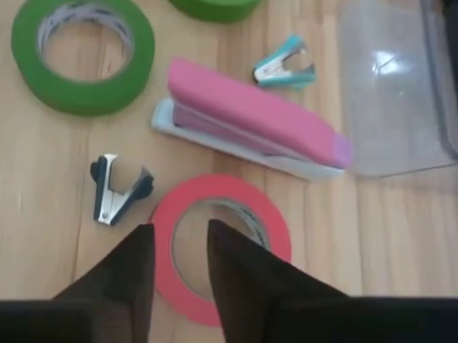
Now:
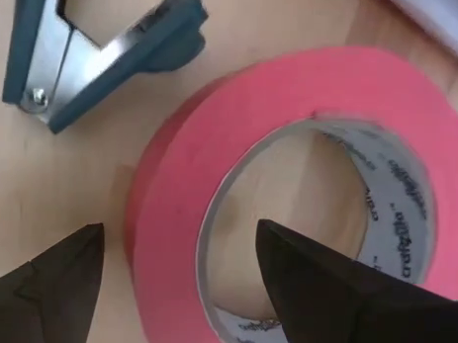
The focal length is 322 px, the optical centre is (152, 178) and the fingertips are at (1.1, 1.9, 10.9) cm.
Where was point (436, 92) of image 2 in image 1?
[248, 186]
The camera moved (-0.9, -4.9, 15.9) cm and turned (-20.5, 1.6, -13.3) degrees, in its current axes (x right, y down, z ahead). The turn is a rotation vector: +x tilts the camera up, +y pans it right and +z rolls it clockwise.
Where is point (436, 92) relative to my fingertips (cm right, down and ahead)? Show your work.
Same point in image 1: (248, 186)
Lens distortion: small
Without the rotation = (248, 186) rotated by (20.5, -1.6, 13.3) degrees = (251, 91)
Parallax in x = 251 - 436 = -185 px
Pixels from centre = 251 - 152 = 99 px
Depth = (focal length · move right - pixels from centre · move ahead) / parallax = (322 · (-0.9) - 99 · 15.9) / (-185) = (-289.8 - 1574.1) / (-185) = -1863.9 / (-185) = 10.1 cm
Right of the camera ≈ 9.1 cm
Down from the camera ≈ -2.7 cm
Offset = (right, down, depth) - fingertips = (9.1, -2.7, 10.1) - (1.1, 1.9, 10.9) = (8.0, -4.6, -0.8) cm
Between the fingers? no
